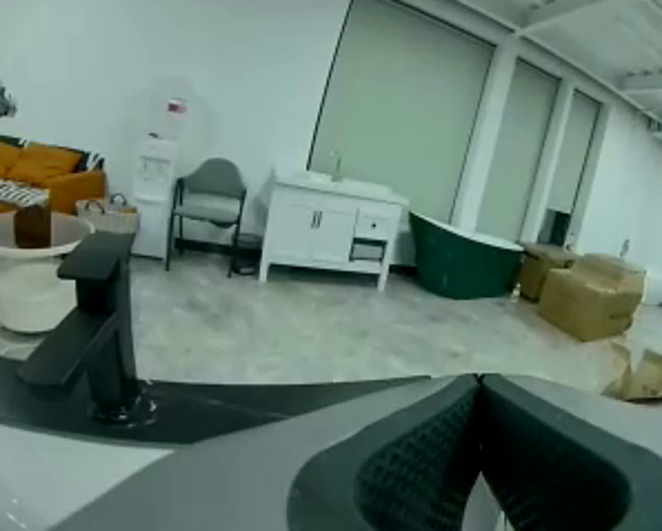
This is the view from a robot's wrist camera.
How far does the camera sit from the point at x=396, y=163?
Approx. 3.39m.
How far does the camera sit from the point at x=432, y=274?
Approx. 3.16m.
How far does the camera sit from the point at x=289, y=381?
Approx. 1.79m.
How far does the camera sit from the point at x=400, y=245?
Approx. 3.48m.
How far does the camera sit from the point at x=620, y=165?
Approx. 3.53m.
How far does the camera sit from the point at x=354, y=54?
Approx. 2.98m.
